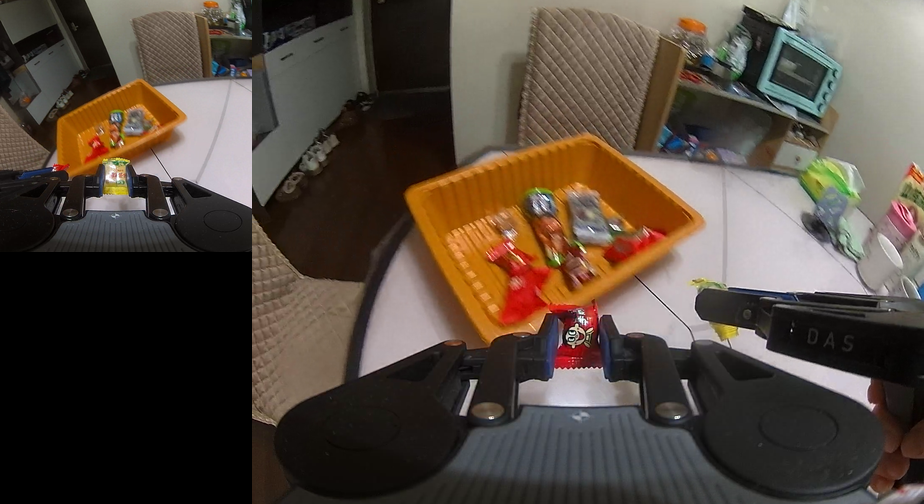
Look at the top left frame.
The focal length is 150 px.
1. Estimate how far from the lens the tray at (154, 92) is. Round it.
0.36 m.
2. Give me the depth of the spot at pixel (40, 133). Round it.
Roughly 1.93 m from the viewpoint.
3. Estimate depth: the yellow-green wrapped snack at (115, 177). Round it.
0.13 m from the camera.
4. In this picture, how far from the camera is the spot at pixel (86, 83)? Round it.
Depth: 2.62 m.
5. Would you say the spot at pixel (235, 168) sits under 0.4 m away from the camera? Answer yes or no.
yes
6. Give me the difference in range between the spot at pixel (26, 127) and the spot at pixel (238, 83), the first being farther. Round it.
Looks like 1.46 m.
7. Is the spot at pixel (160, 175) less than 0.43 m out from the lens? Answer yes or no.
yes
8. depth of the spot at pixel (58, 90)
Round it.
Depth: 2.31 m.
